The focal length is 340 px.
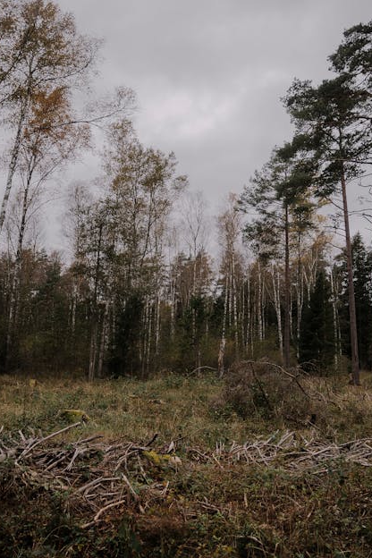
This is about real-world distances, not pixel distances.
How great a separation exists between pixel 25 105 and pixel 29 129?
4.29ft

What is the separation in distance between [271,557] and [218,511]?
0.59m

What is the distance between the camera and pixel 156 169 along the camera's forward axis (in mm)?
19398

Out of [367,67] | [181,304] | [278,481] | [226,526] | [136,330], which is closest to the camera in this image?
[226,526]

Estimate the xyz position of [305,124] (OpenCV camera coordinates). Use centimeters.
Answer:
(448, -579, 1268)

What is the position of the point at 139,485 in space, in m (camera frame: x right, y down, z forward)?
(-0.42, 1.83, 3.00)

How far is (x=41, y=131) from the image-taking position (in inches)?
540

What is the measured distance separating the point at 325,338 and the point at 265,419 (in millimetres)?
17623

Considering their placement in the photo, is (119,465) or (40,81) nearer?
(119,465)

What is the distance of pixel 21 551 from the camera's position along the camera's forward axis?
7.24 ft

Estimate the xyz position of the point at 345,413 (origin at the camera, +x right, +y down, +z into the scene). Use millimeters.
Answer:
(3466, 2923, 7350)

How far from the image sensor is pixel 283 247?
84.3ft

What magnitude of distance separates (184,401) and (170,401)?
427mm

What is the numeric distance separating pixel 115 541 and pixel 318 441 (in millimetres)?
3631

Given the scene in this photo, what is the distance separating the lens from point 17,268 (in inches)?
536

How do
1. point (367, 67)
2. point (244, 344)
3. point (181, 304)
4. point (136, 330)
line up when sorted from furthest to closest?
point (181, 304) → point (244, 344) → point (136, 330) → point (367, 67)

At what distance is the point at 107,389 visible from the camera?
1156cm

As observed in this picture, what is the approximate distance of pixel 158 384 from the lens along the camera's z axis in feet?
41.8

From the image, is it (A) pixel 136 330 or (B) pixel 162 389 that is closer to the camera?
(B) pixel 162 389

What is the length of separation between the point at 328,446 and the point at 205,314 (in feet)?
57.6

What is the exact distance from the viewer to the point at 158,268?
1860cm

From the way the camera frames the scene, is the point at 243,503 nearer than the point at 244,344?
Yes

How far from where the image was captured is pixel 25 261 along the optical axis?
1024 inches
